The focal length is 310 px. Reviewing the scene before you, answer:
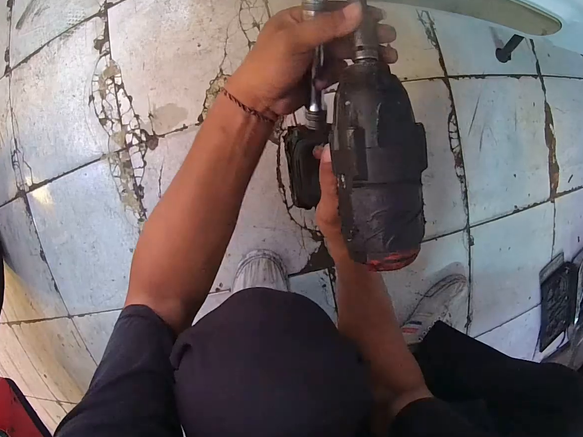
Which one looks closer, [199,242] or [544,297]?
[199,242]

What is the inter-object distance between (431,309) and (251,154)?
479 millimetres

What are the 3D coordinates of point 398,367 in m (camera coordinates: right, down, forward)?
(0.121, 0.169, 0.304)

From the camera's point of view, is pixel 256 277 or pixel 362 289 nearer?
pixel 362 289

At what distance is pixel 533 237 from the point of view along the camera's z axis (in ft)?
1.882

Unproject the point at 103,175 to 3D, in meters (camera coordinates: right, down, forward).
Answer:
(-0.349, -0.081, 0.490)

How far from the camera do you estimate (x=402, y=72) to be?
474mm

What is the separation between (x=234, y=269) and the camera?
53.6cm

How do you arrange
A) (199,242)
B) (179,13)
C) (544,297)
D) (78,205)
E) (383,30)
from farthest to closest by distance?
(544,297)
(78,205)
(179,13)
(199,242)
(383,30)

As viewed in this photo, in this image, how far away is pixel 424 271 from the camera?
0.568 meters

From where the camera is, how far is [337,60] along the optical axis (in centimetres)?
24.8

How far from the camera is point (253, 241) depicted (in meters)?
0.528

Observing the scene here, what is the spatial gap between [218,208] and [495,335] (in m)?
0.761

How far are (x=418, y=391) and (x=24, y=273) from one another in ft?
2.708

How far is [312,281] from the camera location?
0.563 meters

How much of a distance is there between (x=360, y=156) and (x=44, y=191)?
24.90 inches

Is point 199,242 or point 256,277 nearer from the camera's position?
point 199,242

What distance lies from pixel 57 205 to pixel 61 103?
20.7cm

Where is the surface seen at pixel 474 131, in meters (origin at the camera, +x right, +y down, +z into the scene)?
(0.360, -0.171, 0.510)

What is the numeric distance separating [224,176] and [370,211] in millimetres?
132

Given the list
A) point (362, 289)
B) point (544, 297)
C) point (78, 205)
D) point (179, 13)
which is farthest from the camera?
point (544, 297)

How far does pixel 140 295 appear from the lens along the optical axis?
27.7 centimetres

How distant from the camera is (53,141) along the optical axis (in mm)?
465
